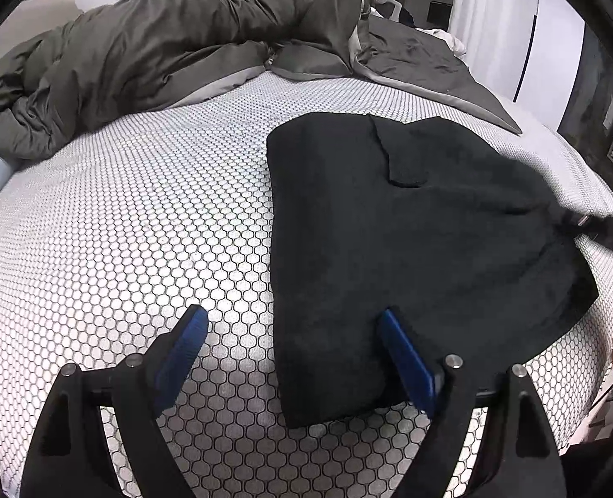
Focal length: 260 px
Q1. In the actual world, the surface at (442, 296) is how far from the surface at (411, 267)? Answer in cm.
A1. 2.6 centimeters

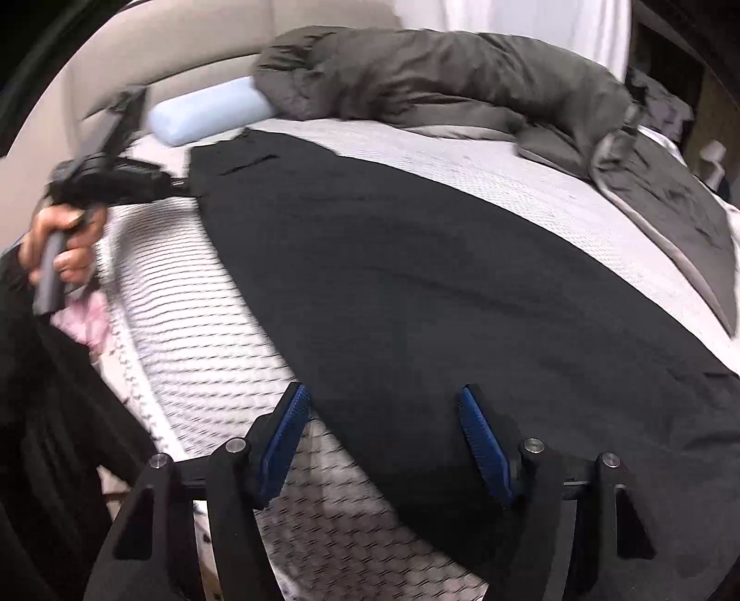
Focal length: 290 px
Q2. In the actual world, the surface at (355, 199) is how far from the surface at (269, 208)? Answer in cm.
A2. 8.5 centimeters

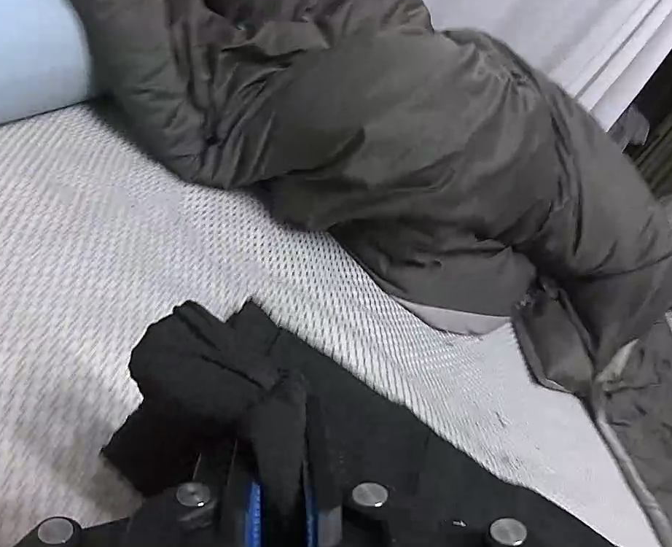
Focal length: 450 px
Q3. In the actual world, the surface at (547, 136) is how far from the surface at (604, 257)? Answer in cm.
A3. 27.3 centimeters

